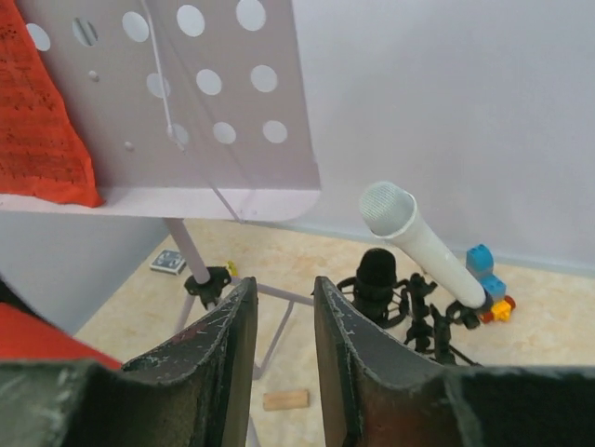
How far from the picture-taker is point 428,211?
2.721ft

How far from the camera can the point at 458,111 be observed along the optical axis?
669mm

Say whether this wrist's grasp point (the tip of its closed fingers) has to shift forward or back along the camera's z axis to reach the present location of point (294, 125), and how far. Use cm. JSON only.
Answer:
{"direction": "forward", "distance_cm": 15.6}

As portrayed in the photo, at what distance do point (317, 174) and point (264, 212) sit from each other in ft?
0.180

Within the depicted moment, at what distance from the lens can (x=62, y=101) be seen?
1.058ft

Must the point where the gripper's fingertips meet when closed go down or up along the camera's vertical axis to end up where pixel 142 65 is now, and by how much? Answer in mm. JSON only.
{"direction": "up", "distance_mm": 138}

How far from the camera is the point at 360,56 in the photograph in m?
0.682

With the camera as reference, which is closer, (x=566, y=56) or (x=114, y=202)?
(x=114, y=202)

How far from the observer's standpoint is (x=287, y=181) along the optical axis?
1.127 feet

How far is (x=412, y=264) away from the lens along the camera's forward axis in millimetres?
837

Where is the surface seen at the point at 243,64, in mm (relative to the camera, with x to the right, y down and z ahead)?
(-38, -110, 279)

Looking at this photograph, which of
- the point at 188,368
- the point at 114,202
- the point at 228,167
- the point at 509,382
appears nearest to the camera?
the point at 509,382

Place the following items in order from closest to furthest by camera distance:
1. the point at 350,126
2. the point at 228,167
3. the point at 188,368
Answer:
the point at 188,368, the point at 228,167, the point at 350,126

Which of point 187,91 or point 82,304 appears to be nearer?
point 187,91

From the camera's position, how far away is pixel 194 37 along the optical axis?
27.3cm

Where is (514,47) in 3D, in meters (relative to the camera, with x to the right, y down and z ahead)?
(0.311, -0.251, 0.573)

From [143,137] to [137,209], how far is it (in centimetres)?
6.9

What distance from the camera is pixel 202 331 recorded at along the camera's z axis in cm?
9.1

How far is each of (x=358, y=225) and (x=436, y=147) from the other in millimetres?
279

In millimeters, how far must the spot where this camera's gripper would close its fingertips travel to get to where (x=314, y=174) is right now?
195

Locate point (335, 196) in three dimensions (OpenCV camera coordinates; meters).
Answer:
(0.086, -0.060, 0.919)

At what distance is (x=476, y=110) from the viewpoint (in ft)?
2.147

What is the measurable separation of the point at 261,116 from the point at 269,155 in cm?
3.5

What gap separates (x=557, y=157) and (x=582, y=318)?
27.3cm

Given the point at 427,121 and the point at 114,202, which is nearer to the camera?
the point at 114,202

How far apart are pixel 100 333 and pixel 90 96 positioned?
70.4 cm

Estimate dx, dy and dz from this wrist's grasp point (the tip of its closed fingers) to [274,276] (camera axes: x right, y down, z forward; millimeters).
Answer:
(-47, 96, 752)
